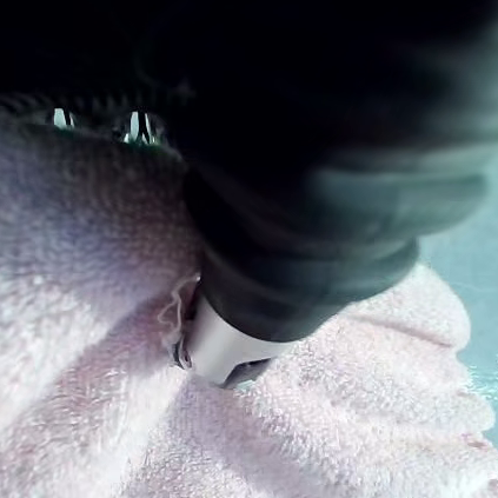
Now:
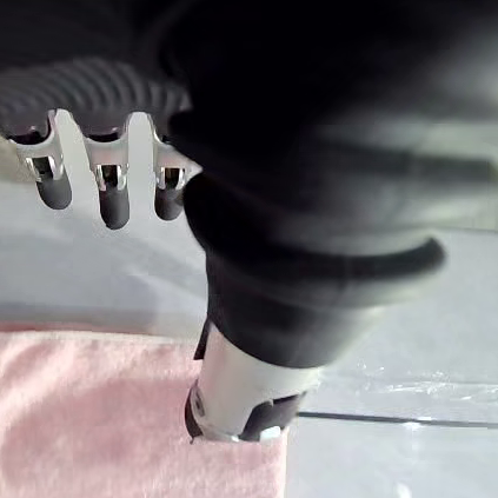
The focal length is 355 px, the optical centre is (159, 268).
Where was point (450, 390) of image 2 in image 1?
out of view
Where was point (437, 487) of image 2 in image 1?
out of view
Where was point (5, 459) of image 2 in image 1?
out of view
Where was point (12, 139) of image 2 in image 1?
moved
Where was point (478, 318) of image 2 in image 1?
out of view
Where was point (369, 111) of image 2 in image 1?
on the gripper
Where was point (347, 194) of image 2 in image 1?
on the gripper
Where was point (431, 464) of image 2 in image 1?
out of view
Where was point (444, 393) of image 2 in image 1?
out of view
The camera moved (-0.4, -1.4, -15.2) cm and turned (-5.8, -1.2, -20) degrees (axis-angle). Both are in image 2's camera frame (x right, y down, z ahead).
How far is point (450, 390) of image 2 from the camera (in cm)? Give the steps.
Match in image 1: out of view, so can't triangulate
Depth by eye ≈ 37.1 cm
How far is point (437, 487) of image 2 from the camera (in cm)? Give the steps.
Match in image 1: out of view, so can't triangulate
Depth by eye ≈ 36.3 cm
